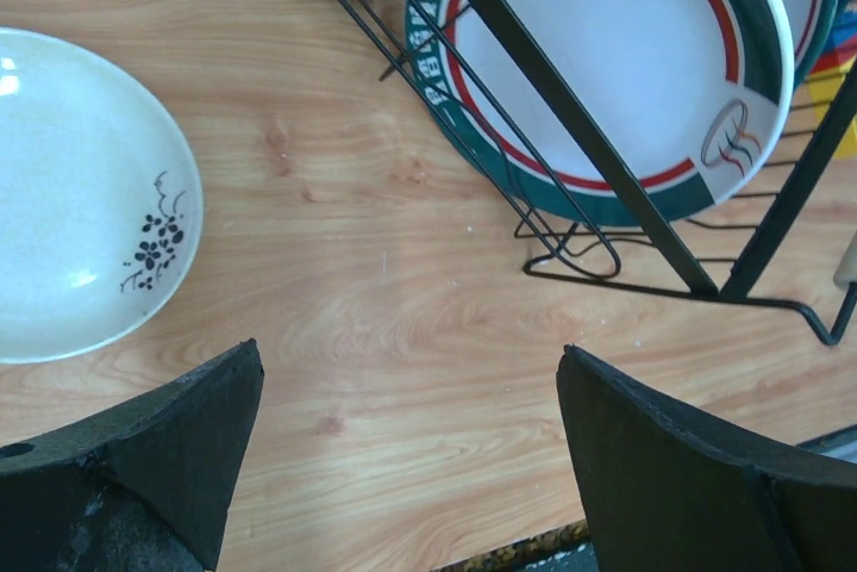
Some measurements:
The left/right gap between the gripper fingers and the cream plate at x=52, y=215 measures 17.6 centimeters left.
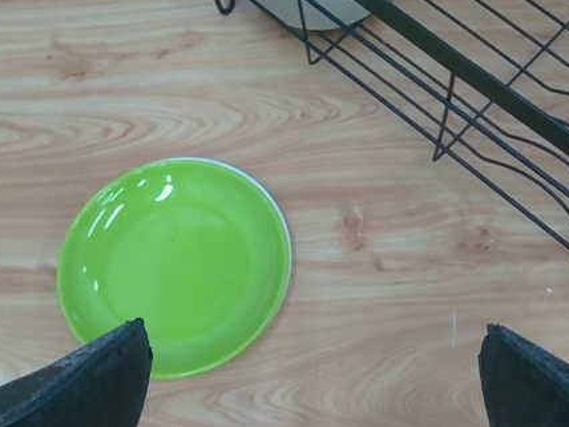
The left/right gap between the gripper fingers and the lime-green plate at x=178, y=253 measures 9.7 centimeters left.
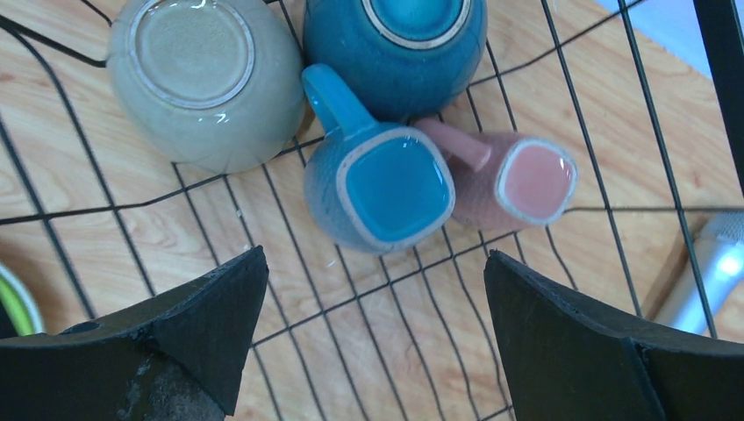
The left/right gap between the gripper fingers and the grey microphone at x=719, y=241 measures 29.5 centimeters right.
